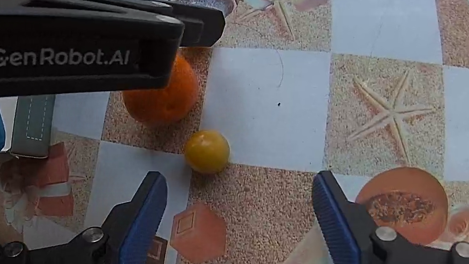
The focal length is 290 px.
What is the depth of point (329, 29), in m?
0.15
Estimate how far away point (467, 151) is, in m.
0.12
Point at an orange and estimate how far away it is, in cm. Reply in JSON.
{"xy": [154, 106], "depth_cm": 13.0}
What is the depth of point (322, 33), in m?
0.15
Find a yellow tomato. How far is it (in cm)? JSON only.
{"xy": [207, 149], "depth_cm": 13.2}
